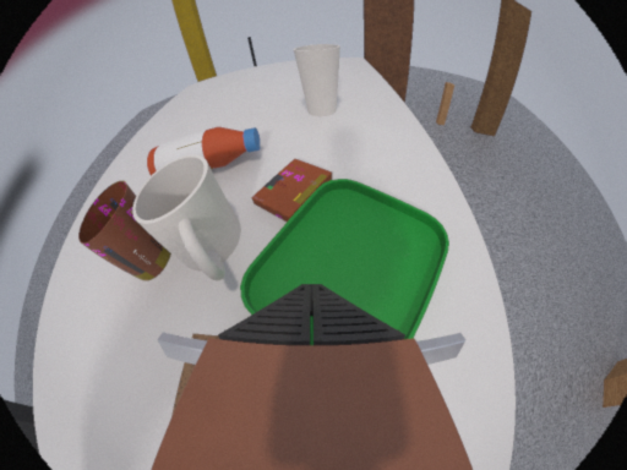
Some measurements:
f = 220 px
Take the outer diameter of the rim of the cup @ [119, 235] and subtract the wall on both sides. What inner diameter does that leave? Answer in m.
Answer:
Roughly 0.068 meters.
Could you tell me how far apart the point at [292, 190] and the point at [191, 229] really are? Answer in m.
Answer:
Roughly 0.109 meters.
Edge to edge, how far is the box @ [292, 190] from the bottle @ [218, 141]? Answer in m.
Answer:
Roughly 0.046 meters.
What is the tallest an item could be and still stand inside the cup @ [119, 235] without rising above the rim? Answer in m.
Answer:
Roughly 0.078 meters.
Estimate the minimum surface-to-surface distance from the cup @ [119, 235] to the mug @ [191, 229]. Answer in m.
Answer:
Roughly 0.006 meters.
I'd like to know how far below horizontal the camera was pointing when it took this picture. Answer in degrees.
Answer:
Roughly 57°.
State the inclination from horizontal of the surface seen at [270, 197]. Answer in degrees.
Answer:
Roughly 1°.
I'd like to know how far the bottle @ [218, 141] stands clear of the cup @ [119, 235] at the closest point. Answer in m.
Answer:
Roughly 0.079 meters.
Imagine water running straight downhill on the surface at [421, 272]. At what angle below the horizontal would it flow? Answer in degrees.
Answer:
Roughly 0°.
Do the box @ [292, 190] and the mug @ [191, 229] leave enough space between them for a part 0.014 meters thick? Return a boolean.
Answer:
True
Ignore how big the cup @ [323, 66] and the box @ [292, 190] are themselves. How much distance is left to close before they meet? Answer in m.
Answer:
Roughly 0.128 meters.
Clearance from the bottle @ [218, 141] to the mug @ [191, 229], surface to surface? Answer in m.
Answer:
Roughly 0.059 meters.
